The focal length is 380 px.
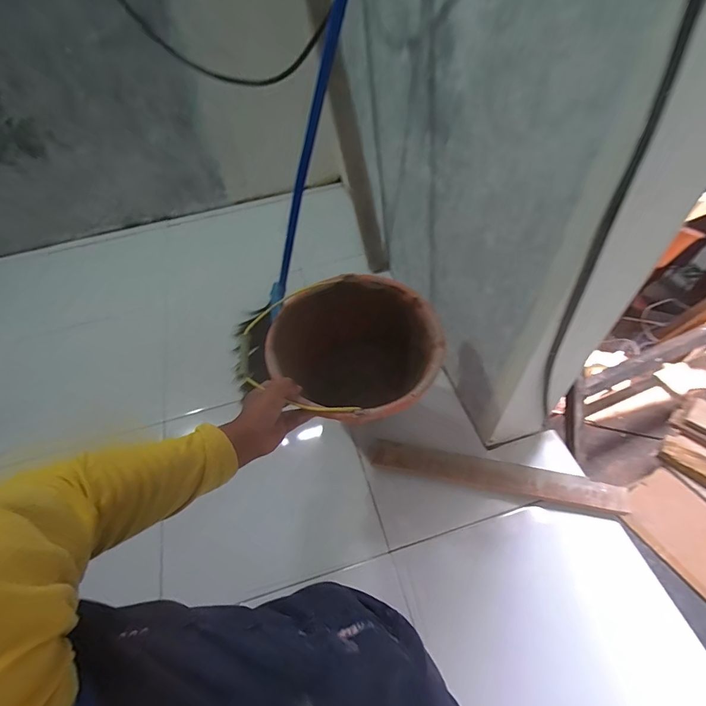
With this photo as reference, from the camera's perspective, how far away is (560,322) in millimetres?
479

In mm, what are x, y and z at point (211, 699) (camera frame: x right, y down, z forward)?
(-83, 203, 223)

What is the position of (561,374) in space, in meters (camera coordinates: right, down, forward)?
(0.318, 0.033, 0.580)

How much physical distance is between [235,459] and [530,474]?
0.541 metres

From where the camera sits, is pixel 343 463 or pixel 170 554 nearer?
pixel 170 554

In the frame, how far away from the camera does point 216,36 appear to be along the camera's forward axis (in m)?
1.086

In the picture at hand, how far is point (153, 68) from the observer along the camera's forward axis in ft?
3.464

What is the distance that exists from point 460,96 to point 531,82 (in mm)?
154

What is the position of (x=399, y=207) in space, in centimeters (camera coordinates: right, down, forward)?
(11.2, -34.8, 91.4)

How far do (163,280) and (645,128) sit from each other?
153.7 centimetres

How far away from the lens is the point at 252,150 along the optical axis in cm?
136.1

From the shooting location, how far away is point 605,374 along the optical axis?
36.91 inches

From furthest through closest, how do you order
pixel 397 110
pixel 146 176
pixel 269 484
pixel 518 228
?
pixel 146 176 > pixel 397 110 > pixel 269 484 > pixel 518 228

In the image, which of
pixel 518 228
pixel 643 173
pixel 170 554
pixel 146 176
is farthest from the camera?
pixel 146 176

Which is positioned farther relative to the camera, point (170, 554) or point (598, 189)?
point (170, 554)

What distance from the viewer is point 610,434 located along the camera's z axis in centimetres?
122.3

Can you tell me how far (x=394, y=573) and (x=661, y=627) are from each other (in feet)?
1.339

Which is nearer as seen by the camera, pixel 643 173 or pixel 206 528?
pixel 643 173

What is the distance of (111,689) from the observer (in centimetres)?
21.4

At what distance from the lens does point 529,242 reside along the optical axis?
18.56 inches

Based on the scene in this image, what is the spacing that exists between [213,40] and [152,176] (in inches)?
17.35

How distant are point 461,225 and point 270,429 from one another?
0.451 meters

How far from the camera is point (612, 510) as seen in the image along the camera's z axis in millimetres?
684
